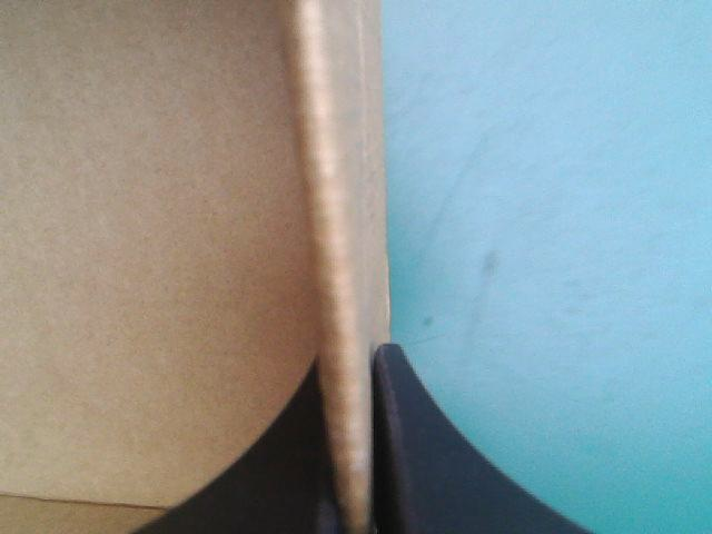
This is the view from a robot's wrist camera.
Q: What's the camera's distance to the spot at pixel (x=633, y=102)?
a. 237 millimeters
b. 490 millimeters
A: a
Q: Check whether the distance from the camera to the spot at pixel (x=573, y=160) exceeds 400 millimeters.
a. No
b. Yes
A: a
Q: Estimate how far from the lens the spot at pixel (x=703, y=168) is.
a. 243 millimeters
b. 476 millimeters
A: a
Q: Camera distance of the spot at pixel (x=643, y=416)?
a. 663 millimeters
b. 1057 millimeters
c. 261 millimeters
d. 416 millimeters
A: c
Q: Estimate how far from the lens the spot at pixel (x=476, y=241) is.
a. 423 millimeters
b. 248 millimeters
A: b
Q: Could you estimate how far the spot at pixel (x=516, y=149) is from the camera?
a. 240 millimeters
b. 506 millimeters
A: a
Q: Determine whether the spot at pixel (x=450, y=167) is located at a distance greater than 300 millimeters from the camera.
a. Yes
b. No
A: b
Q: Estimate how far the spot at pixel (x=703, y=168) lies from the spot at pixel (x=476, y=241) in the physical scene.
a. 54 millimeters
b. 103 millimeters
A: b
